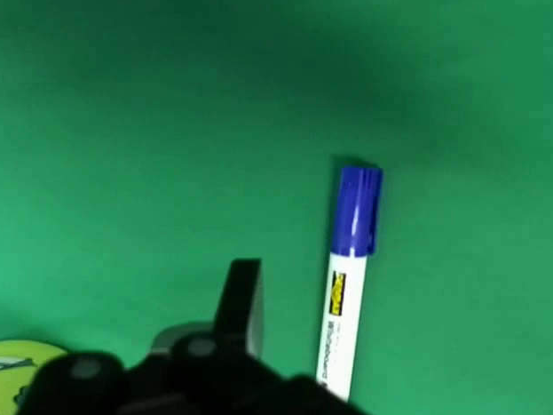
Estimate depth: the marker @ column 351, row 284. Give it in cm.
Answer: 27.6 cm
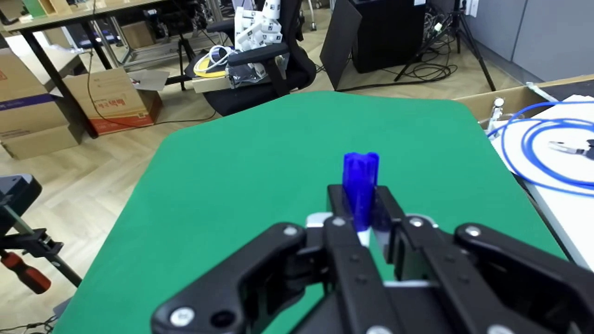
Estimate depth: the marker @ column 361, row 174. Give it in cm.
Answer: 15.8 cm
